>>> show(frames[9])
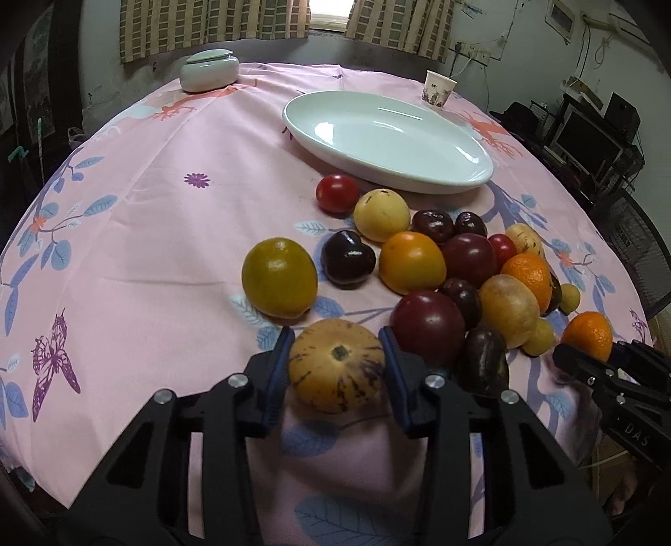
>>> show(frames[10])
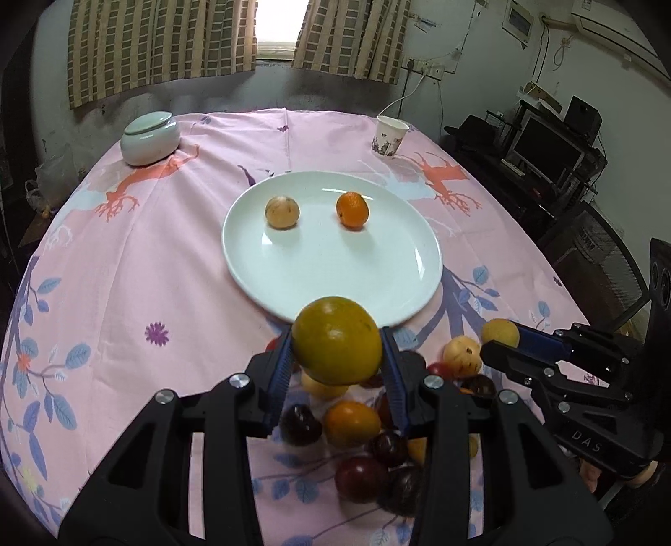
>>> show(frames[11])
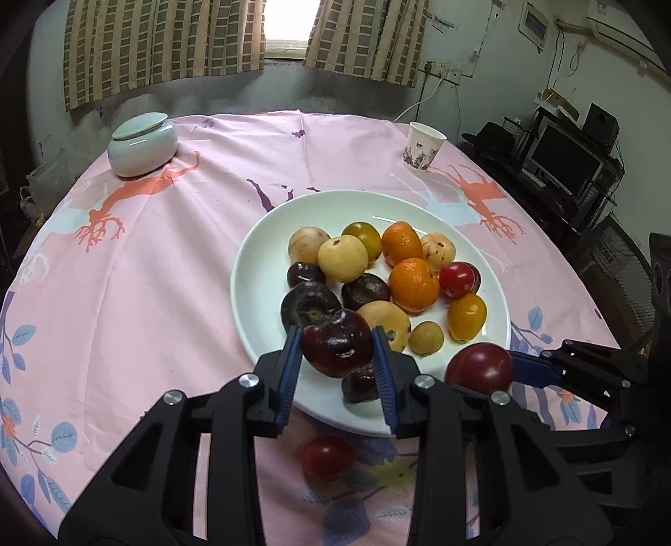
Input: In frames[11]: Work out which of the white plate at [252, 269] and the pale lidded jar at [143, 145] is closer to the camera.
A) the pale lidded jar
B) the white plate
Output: B
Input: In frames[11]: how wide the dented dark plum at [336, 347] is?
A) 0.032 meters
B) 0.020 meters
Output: A
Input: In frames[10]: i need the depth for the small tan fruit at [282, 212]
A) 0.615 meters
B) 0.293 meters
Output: B
